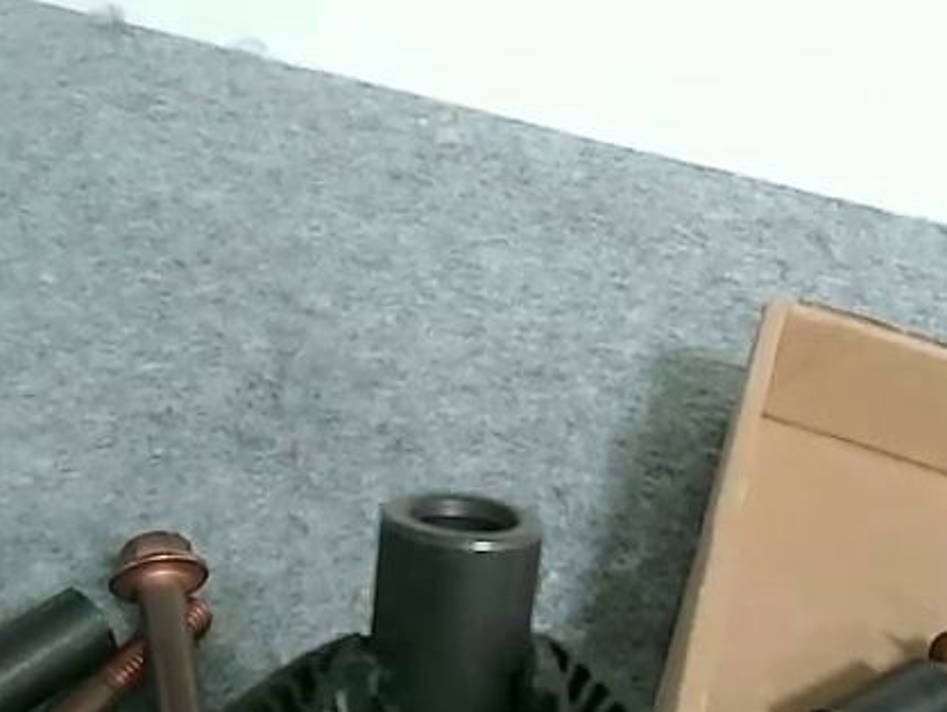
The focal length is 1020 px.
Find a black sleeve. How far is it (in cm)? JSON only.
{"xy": [451, 640], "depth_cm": 11.7}
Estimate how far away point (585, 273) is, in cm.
36.0
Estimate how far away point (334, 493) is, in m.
0.267
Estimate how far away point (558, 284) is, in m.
0.353
